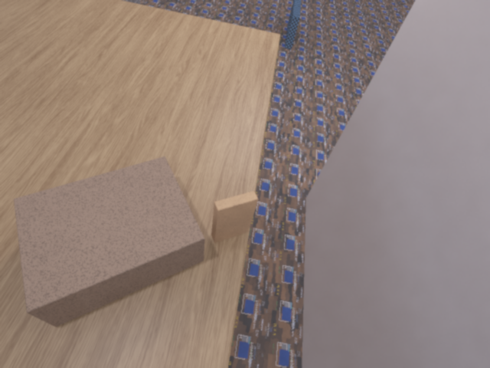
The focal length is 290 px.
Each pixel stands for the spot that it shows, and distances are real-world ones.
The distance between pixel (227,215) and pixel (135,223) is 11.6 centimeters.
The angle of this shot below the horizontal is 53 degrees.
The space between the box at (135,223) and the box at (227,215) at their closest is 2.6 centimeters.
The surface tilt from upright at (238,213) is 0 degrees.
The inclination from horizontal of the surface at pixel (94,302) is 90 degrees.
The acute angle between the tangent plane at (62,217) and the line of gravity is 90 degrees.
